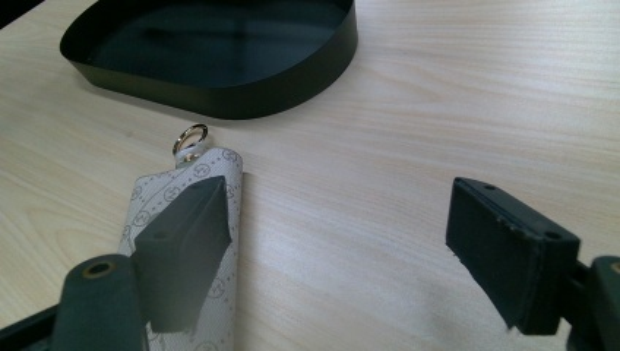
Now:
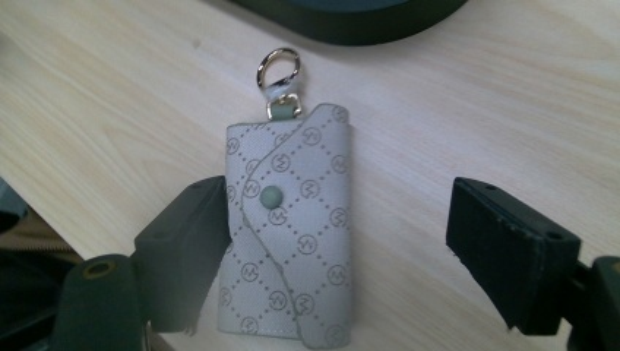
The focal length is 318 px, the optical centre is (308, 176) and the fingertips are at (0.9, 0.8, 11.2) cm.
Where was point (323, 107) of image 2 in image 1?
[214, 149]
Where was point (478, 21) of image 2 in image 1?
[344, 91]
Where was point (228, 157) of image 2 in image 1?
[131, 202]
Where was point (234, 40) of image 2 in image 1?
[161, 127]
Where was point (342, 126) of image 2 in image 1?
[232, 164]
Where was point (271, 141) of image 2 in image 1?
[169, 182]
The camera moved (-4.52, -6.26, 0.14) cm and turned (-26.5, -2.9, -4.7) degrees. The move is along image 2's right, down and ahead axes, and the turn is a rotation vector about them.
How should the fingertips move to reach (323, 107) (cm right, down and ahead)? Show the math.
Match in image 1: (214, 149)
Lens distortion: small
Corrected for the turn = (214, 149) rotated by (26.5, 2.9, 4.7) degrees = (227, -25)
Disparity in y = -25 − 107 = -132 px
Pixels from centre = -25 − 176 = -201 px
Depth = (focal length × move down − pixels from centre × move ahead) / disparity = (318 × (-6.26) − (-201) × 0.14) / (-132) = (-1990.68 − (-28.14)) / (-132) = -1962.54 / (-132) = 14.9 cm
Right of the camera = (x − centre x) × depth / focal length = (323 − 308) × 14.9 / 318 = 0.7 cm
Down from the camera = (y − centre y) × depth / focal length = (107 − 176) × 14.9 / 318 = -3.2 cm
From the fingertips = (right, down, depth) − fingertips = (0.7, -3.2, 14.9) − (0.9, 0.8, 11.2) = (-0.2, -4.0, 3.7) cm
Between the fingers? no
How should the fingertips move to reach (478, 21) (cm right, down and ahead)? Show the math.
Match in image 1: (344, 91)
Lens distortion: small
Corrected for the turn = (344, 91) rotated by (26.5, 2.9, 4.7) degrees = (390, -101)
Disparity in y = -101 − 21 = -122 px
Pixels from centre = -101 − 176 = -277 px
Depth = (focal length × move down − pixels from centre × move ahead) / disparity = (318 × (-6.26) − (-277) × 0.14) / (-122) = (-1990.68 − (-38.78)) / (-122) = -1951.9 / (-122) = 16.0 cm
Right of the camera = (x − centre x) × depth / focal length = (478 − 308) × 16.0 / 318 = 8.6 cm
Down from the camera = (y − centre y) × depth / focal length = (21 − 176) × 16.0 / 318 = -7.8 cm
From the fingertips = (right, down, depth) − fingertips = (8.6, -7.8, 16.0) − (0.9, 0.8, 11.2) = (7.7, -8.6, 4.8) cm
Between the fingers? no
